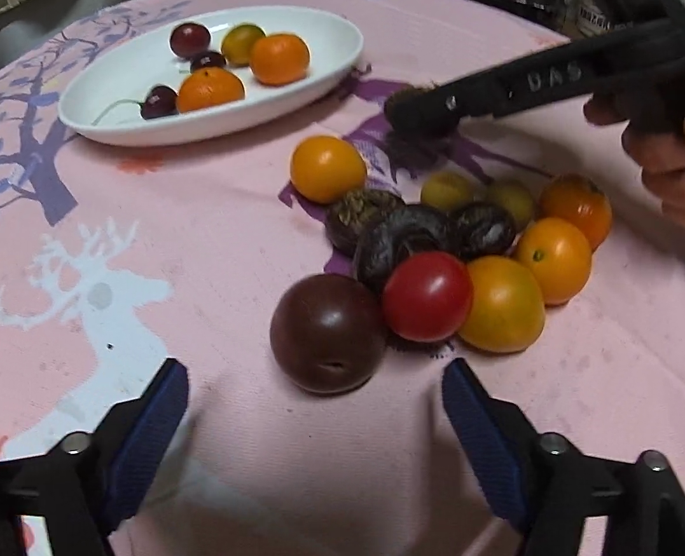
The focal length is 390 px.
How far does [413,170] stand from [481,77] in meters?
0.097

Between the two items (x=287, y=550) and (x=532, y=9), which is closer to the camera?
(x=287, y=550)

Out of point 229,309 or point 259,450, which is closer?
point 259,450

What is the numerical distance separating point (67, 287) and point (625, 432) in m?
0.271

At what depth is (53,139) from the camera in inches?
9.59

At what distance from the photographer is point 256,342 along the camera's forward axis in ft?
0.505

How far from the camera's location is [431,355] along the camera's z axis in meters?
0.150

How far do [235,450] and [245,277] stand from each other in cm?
7.7

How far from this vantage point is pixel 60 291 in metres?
0.163

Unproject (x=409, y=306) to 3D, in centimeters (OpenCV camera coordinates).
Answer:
(2.1, 0.9, 12.0)

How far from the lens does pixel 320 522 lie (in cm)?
11.3

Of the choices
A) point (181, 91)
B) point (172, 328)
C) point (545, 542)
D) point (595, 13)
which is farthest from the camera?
point (595, 13)

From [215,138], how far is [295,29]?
18.6cm

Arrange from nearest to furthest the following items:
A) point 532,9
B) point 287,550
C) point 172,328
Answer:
point 287,550
point 172,328
point 532,9

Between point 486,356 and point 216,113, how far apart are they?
7.10 inches

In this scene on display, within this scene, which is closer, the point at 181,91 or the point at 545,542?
the point at 545,542

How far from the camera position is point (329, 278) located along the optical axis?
13.1cm

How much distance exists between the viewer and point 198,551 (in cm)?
10.3

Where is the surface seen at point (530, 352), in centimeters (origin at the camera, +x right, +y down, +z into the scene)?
(7.9, 3.2, 14.9)

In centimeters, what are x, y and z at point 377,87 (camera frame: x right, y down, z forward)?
(2.9, -14.7, 27.7)

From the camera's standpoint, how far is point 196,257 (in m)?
0.178

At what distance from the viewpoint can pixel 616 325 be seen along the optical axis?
154 millimetres

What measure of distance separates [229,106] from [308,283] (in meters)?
0.125
